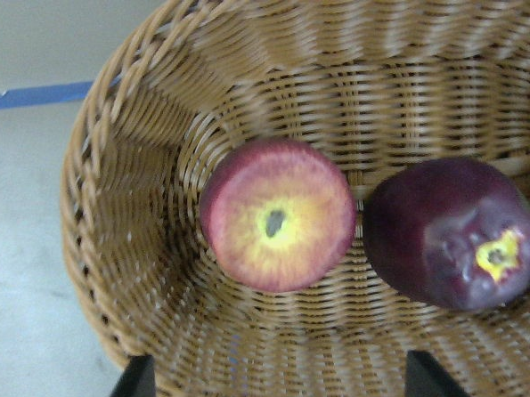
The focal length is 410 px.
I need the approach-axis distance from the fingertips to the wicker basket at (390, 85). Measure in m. 0.086
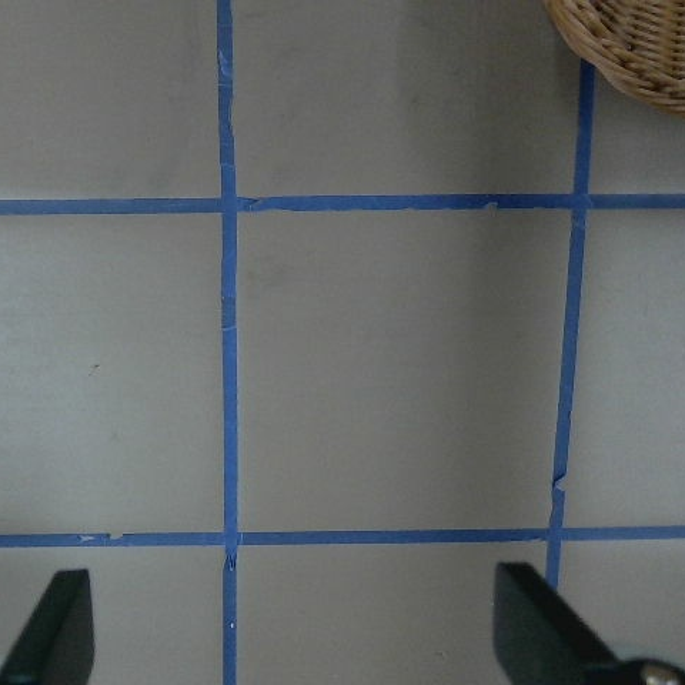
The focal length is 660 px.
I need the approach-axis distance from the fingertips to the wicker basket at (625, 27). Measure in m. 0.279
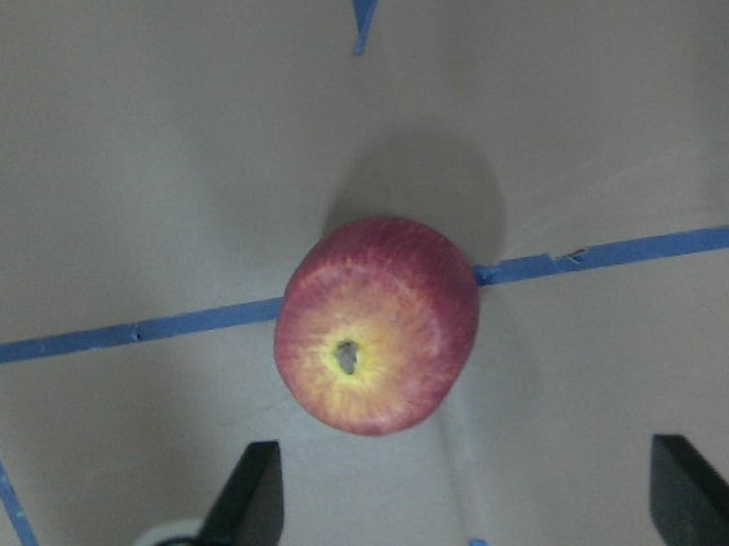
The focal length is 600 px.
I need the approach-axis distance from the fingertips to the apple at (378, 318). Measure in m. 0.042
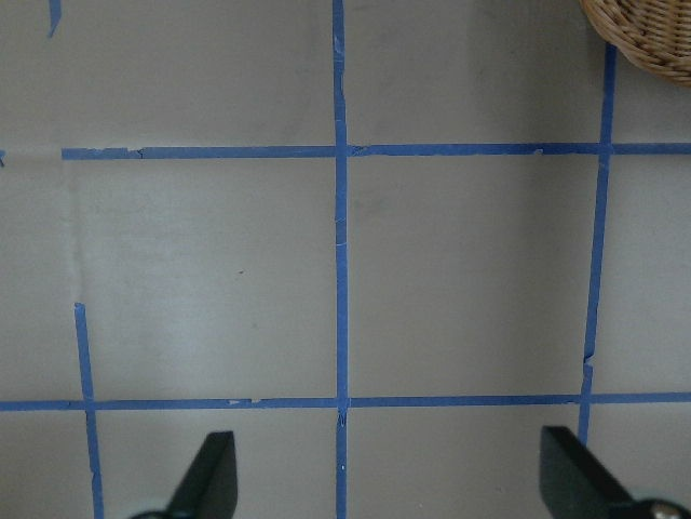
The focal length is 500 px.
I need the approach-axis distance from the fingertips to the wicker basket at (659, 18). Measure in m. 0.283
